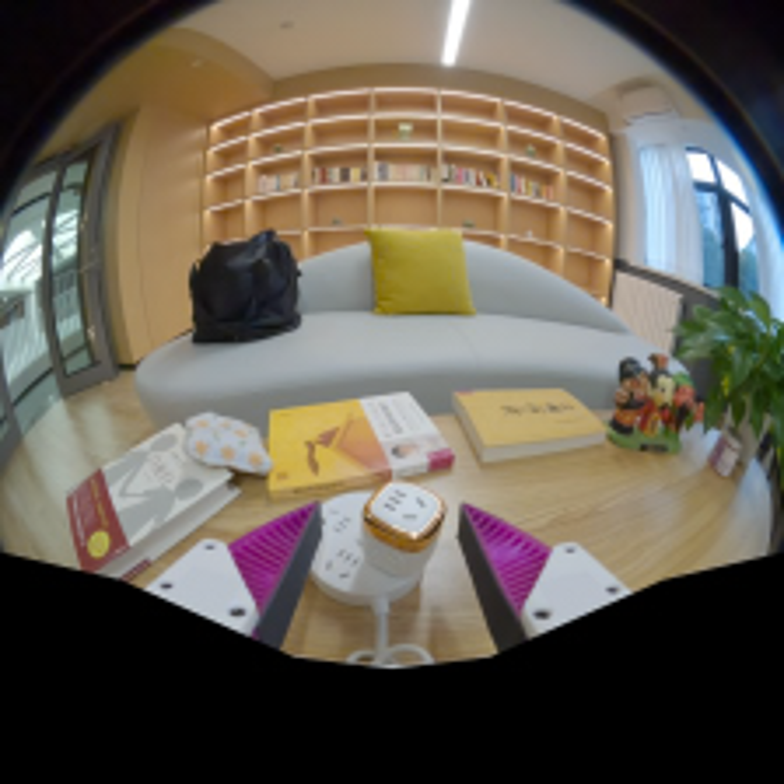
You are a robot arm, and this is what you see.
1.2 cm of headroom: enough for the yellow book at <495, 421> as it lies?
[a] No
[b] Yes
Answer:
a
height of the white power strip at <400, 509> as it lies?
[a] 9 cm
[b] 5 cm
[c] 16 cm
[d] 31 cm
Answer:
a
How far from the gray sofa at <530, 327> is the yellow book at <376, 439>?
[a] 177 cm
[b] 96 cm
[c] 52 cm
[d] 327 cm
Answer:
b
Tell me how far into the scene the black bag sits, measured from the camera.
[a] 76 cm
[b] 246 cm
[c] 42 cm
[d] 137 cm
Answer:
a
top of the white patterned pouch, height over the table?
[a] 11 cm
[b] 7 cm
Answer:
b
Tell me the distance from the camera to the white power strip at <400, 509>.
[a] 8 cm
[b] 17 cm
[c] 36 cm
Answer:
b
